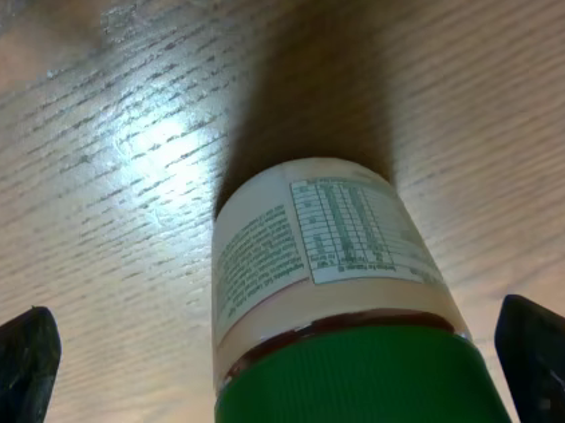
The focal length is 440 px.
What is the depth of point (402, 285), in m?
0.098
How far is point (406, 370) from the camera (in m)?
0.083
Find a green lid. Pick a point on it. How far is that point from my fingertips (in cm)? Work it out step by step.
Where the fingertips would meet: at (266, 339), depth ≈ 9.5 cm
Green lid: at (380, 374), depth ≈ 8.2 cm
Forward = object depth − fingertip depth = 8.2 − 9.5 = -1.3 cm
Right of the fingertips ≈ 2.2 cm
Down from the fingertips ≈ 0.2 cm
Total distance = √(forward² + right² + down²) = √((-1.3)² + 2.2² + 0.2²) = 2.6 cm
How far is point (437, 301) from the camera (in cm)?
10.0
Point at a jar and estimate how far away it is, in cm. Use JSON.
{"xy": [344, 348], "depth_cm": 8.6}
